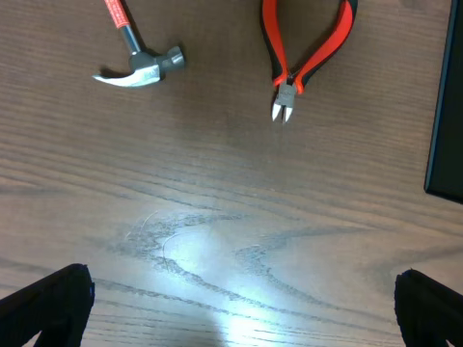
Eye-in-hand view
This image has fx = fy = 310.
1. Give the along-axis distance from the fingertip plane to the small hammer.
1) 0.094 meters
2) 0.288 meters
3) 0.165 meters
3)
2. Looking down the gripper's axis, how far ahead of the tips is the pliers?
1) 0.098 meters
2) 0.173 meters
2)
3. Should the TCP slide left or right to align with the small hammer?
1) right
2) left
2)
